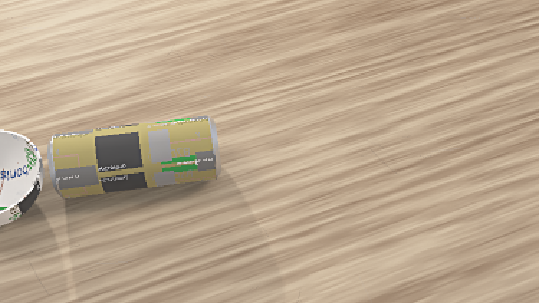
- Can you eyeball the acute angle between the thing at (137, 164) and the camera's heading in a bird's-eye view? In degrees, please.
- 78 deg.
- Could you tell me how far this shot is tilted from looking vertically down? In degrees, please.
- 40 deg.
